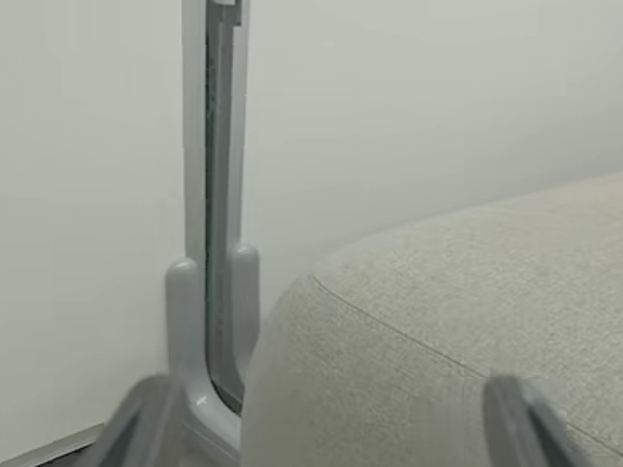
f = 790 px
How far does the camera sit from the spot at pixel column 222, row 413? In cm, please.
Close to 84.9 centimetres.
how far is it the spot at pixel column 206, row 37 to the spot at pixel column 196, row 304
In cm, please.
~27.0 centimetres
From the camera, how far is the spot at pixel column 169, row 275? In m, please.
The camera is 0.813 metres from the spot at pixel column 169, row 275.
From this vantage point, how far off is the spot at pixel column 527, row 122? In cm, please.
It's 112.8 centimetres away.
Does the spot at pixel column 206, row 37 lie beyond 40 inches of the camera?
no
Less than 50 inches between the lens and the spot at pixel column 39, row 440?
yes
